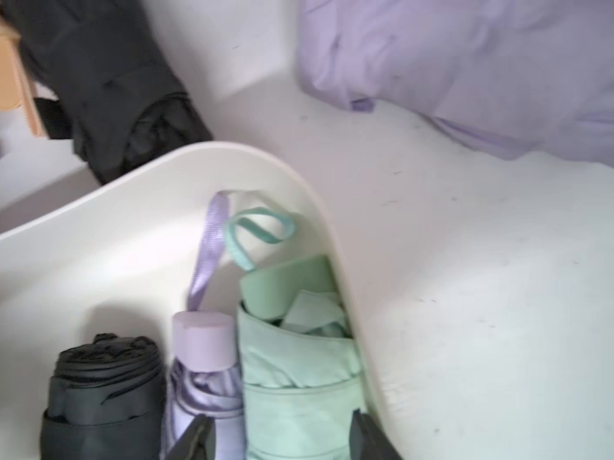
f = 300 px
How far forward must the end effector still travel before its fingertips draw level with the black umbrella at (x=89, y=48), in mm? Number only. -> 116
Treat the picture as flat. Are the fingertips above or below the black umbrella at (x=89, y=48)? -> below
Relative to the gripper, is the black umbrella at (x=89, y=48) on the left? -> yes
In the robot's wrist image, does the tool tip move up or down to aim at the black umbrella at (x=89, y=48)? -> up
